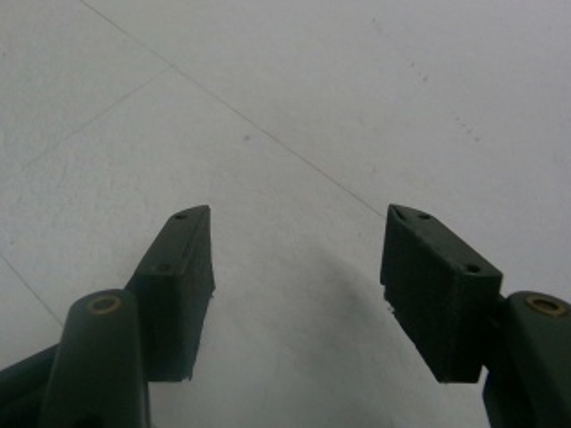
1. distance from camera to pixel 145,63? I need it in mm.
157 mm
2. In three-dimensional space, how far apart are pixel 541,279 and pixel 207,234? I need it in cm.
11.1 cm
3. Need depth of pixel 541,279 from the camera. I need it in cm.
13.2 cm
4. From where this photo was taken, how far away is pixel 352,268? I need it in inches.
4.9 in
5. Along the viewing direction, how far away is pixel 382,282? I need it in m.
0.116 m
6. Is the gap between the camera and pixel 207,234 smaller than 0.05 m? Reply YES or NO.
NO
